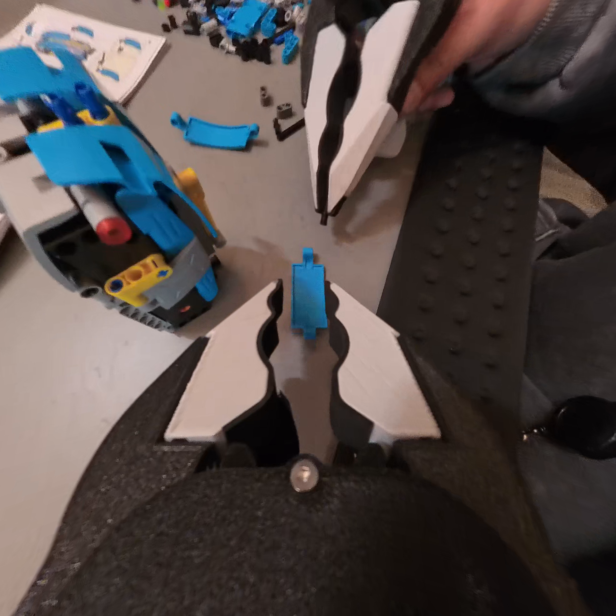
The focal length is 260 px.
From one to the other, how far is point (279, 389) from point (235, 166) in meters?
0.183

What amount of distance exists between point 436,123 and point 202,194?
0.229 m

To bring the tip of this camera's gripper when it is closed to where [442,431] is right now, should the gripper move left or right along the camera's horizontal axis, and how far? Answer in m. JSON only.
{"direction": "right", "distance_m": 0.033}

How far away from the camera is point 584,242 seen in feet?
0.677

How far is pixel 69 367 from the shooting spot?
0.531 ft

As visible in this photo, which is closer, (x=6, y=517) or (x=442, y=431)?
(x=442, y=431)

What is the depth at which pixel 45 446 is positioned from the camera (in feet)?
0.487

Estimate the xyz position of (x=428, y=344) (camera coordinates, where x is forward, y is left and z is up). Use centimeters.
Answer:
(16.4, -7.6, -2.3)

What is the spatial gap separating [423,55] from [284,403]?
0.659ft

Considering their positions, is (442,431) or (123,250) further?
(123,250)

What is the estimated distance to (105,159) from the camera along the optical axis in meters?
0.072

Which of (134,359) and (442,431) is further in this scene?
(134,359)

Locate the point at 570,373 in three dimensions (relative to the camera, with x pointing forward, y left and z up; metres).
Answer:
(0.157, -0.159, -0.040)

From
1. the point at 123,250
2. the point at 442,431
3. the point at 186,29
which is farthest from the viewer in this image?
the point at 186,29

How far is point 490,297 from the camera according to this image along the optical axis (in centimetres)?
17.7

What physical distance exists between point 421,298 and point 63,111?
0.184 meters

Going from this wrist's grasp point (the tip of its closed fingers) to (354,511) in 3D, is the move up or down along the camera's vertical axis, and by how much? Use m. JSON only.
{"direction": "down", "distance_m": 0.051}

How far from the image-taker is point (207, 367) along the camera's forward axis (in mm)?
81

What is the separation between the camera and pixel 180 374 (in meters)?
0.078

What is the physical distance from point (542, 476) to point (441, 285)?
0.409 feet

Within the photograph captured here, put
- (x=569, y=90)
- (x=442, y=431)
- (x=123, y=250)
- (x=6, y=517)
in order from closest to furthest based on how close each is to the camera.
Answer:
(x=442, y=431), (x=123, y=250), (x=6, y=517), (x=569, y=90)

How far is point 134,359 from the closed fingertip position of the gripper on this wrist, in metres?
0.122

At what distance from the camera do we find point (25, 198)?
71 millimetres

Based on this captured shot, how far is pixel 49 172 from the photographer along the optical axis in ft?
0.219

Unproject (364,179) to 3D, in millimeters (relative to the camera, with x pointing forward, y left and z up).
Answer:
(224, -49, 111)

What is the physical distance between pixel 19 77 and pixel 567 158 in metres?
0.403

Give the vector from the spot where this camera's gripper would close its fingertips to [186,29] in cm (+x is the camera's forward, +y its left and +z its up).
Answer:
(10.1, 11.9, 25.9)
